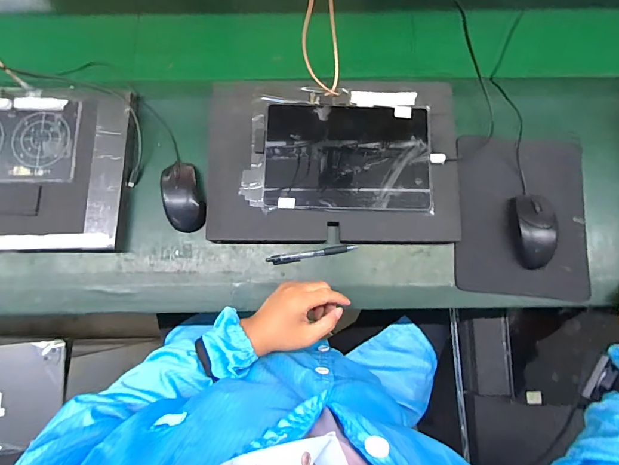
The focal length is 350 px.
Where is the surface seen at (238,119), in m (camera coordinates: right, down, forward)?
(-0.113, -0.180, 0.556)

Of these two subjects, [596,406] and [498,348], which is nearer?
[596,406]

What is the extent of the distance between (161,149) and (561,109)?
656mm

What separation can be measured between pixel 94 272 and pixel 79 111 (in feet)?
0.831

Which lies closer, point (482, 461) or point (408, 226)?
point (408, 226)

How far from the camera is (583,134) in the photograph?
0.572m

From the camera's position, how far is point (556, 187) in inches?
22.53

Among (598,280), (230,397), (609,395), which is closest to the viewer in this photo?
(230,397)

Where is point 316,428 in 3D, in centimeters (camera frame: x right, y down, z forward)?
(0.7, 18.4, 32.8)

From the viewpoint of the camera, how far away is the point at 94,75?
60.6 centimetres

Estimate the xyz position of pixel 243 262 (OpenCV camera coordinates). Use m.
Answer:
(-0.102, 0.046, 0.542)

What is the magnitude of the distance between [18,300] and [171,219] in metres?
0.242

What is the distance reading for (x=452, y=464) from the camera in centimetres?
35.4

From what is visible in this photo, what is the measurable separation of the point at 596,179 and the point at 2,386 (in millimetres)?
1020

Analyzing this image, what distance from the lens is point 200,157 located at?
0.563m

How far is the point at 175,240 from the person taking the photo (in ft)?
1.780

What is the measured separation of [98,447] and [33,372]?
16.46 inches

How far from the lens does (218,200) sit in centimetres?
53.5

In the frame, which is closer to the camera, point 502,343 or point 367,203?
point 367,203

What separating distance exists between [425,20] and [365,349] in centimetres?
61.6

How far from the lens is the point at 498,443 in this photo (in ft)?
1.952

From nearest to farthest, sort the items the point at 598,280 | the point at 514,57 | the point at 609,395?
the point at 609,395
the point at 598,280
the point at 514,57

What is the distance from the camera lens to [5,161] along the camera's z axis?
0.535m
